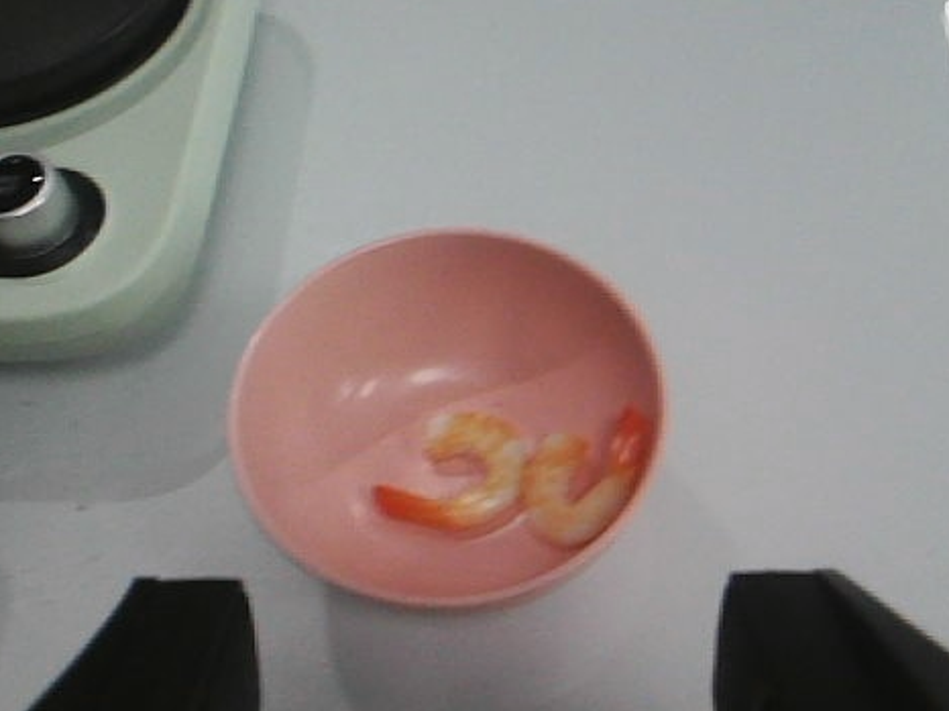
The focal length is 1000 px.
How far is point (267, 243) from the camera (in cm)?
42.1
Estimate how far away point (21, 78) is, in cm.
37.6
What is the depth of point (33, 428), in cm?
38.4
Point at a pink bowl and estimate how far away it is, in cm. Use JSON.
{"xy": [426, 324], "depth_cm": 35.4}
